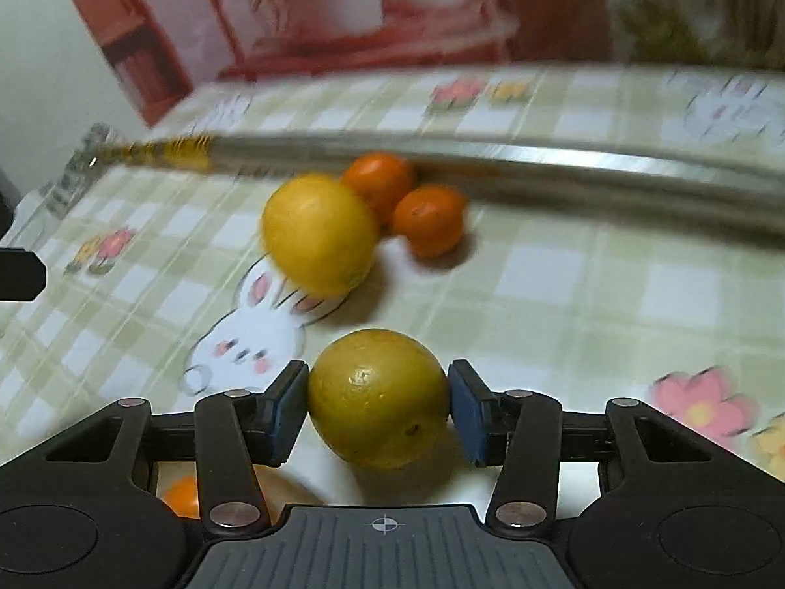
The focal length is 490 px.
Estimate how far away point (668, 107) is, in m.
0.261
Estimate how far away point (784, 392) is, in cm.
12.9
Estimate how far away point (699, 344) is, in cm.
15.9
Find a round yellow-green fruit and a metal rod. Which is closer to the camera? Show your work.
Round yellow-green fruit: pixel (377, 389), depth ≈ 12.4 cm
Metal rod: pixel (656, 186), depth ≈ 19.2 cm
Comparison: 12.4 < 19.2
Closer to the camera: round yellow-green fruit
